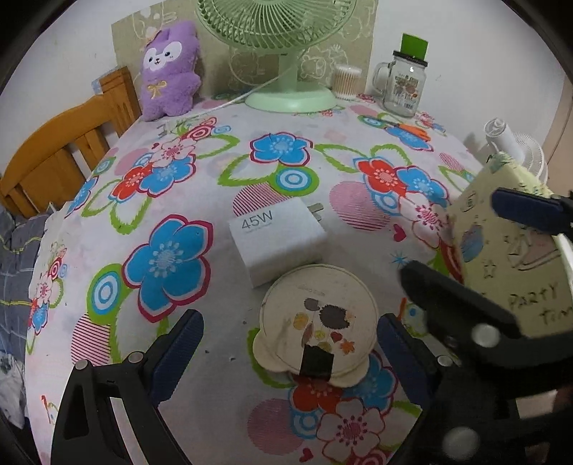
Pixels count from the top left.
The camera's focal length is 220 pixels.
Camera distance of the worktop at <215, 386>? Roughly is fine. 108 mm
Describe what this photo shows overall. A table with a bright flower-patterned covering holds a small white block-shaped item and a round, pale item with a patterned face, with black gripper parts reaching in from the bottom and right. Towards the back are a purple plush toy, a pale green fan and a glass jar with a green lid. A wooden chair stands on the left.
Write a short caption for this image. Gripper reaching over a flowery table
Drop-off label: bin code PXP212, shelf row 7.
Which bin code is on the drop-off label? PXP212
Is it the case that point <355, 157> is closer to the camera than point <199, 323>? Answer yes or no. no
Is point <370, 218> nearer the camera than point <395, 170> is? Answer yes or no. yes
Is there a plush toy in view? Yes, a purple plush toy sits at the back left of the table.
